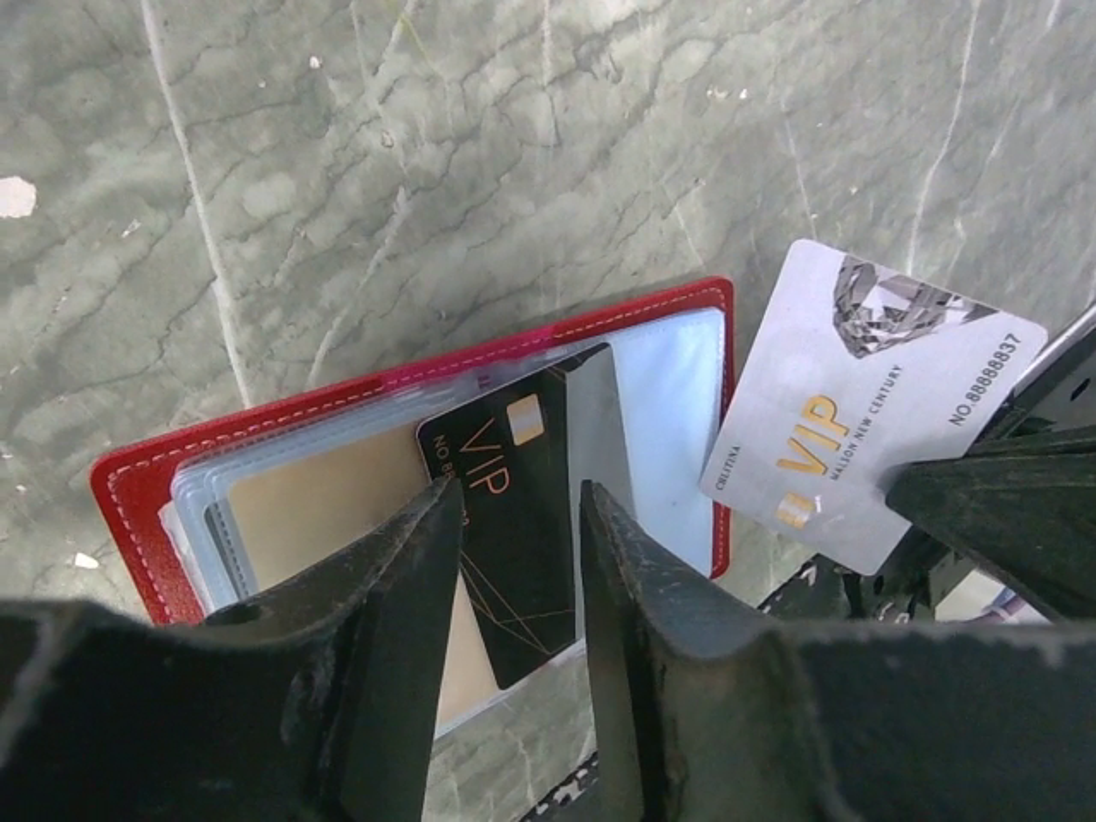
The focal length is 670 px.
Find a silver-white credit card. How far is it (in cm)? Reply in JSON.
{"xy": [877, 372], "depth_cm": 15.4}
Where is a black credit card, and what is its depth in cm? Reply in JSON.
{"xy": [504, 440], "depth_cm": 15.6}
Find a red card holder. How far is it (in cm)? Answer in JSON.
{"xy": [131, 478], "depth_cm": 12.8}
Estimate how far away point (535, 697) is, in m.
0.210
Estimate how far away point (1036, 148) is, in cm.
24.7
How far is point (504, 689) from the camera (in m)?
0.183
